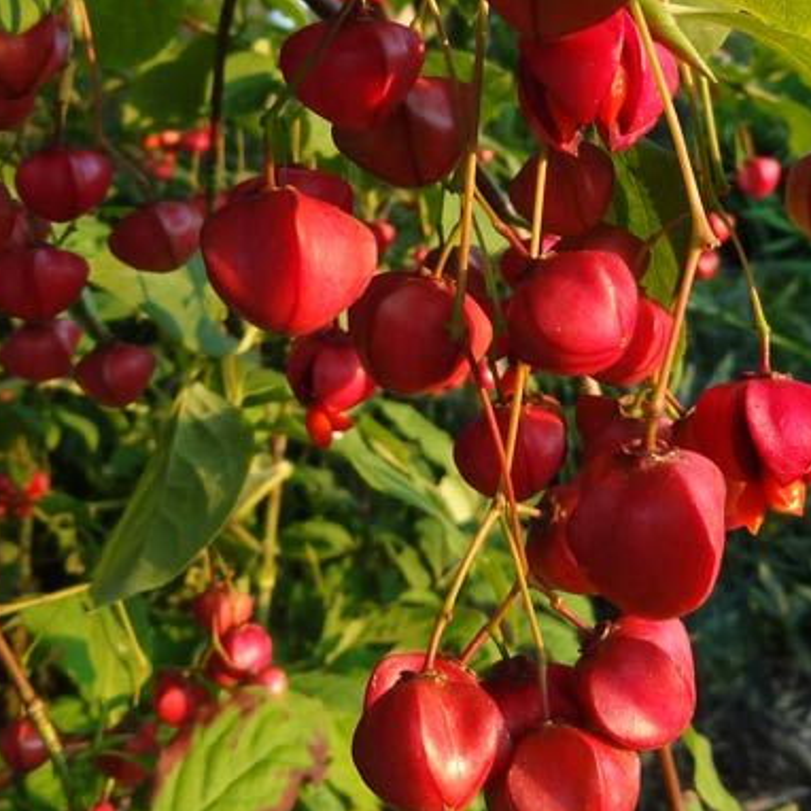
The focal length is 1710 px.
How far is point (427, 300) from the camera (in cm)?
14.7
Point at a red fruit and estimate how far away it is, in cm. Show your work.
Position in the image: (650, 529)
Opposite edges: (640, 455), (663, 618)
Apparent span = sqrt((663 - 640)^2 + (618 - 455)^2) = 165 px
Real span ≈ 1.3 cm
Distance from the camera = focal length * real span / apparent span = 1710 * 1.3 / 165 = 13.5 cm
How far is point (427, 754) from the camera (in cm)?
14.0
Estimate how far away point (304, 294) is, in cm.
14.7
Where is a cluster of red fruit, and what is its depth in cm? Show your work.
Position in the image: (166, 703)
Opposite edges: (18, 773), (262, 627)
Apparent span = sqrt((262 - 18)^2 + (773 - 627)^2) = 284 px
Real span ≈ 4.6 cm
Distance from the camera = focal length * real span / apparent span = 1710 * 4.6 / 284 = 27.7 cm
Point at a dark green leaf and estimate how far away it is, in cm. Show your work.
Position in the image: (177, 497)
Opposite edges: (115, 601), (232, 406)
Apparent span = sqrt((232 - 115)^2 + (601 - 406)^2) = 227 px
Real span ≈ 2.5 cm
Distance from the camera = focal length * real span / apparent span = 1710 * 2.5 / 227 = 18.8 cm
